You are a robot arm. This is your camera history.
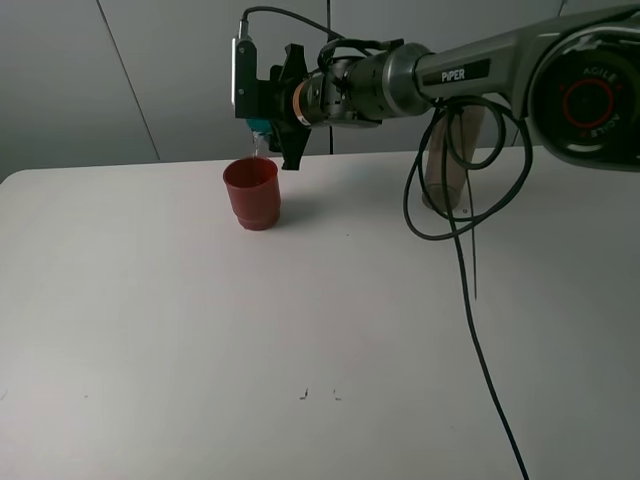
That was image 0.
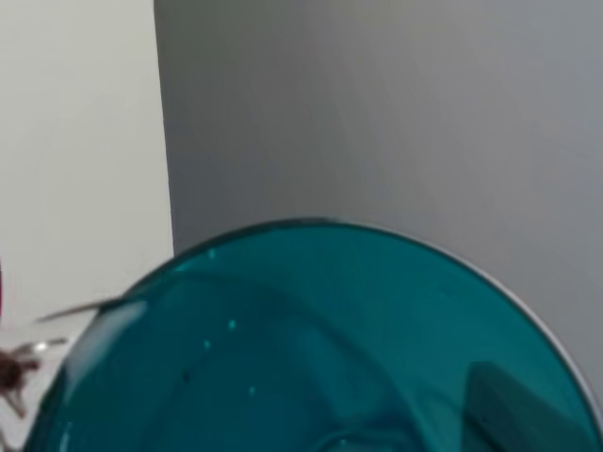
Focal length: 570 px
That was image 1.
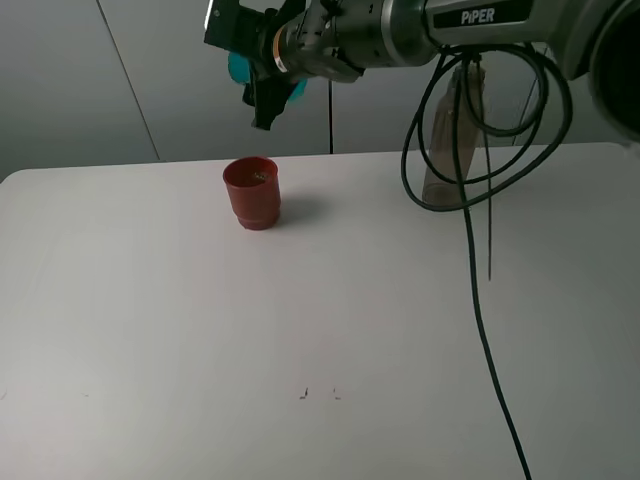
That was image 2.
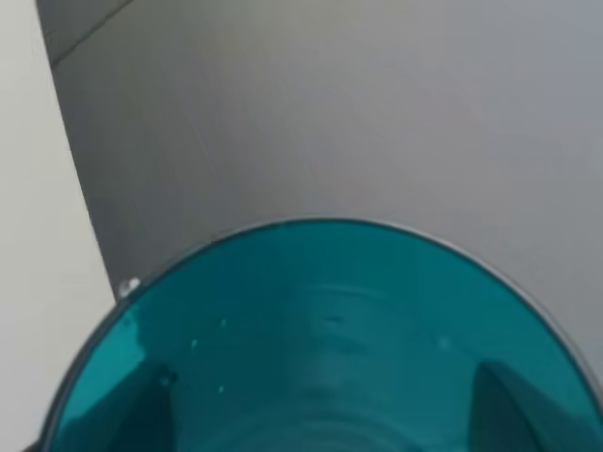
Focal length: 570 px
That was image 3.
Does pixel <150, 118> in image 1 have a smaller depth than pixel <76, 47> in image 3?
yes
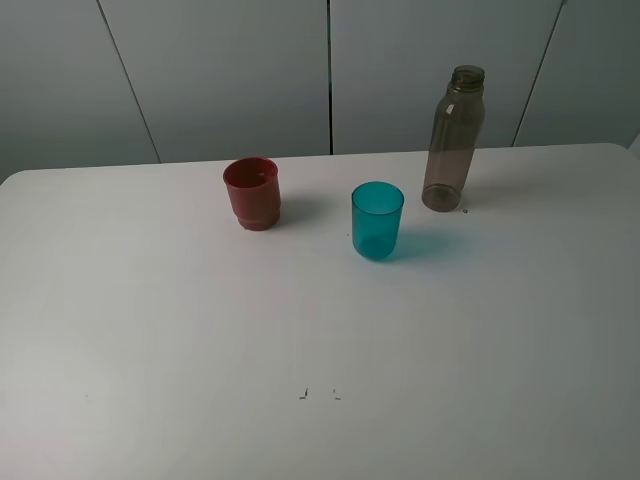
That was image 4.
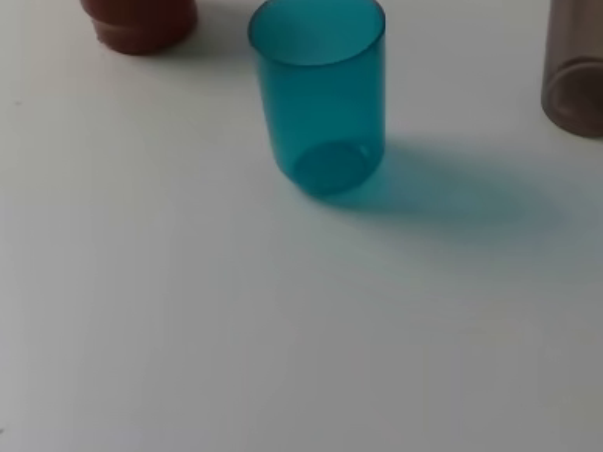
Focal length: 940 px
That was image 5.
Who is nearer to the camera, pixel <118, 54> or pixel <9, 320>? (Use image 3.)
pixel <9, 320>
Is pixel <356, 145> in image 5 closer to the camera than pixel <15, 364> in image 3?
no
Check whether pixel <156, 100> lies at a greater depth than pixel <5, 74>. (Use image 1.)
yes
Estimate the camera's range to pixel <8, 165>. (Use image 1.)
20.3 cm
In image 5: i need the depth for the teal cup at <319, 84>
38.0 cm
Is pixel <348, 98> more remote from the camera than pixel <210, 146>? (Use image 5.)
no
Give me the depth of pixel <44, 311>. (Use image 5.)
40.6 cm
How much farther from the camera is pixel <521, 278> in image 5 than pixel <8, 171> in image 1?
19.0 cm
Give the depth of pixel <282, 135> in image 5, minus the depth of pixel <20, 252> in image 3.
13.3 cm
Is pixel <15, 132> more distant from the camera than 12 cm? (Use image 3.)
yes
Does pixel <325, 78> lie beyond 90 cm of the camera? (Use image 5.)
no
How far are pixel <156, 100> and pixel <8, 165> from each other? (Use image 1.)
7.9 cm
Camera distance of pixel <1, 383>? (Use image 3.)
25.4 cm
